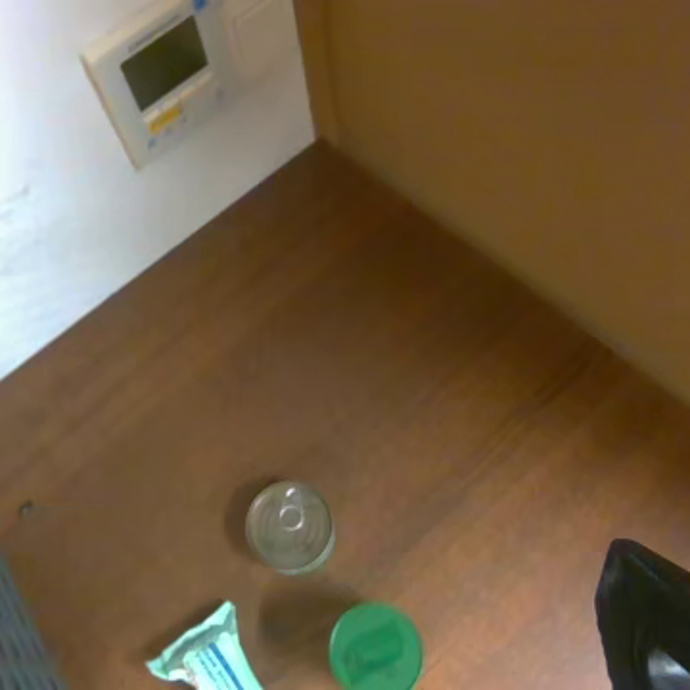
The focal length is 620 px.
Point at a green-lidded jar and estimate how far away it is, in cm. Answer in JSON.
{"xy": [376, 650], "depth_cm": 43.2}
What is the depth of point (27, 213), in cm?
56.3
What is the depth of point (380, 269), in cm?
67.7
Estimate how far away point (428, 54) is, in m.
0.54
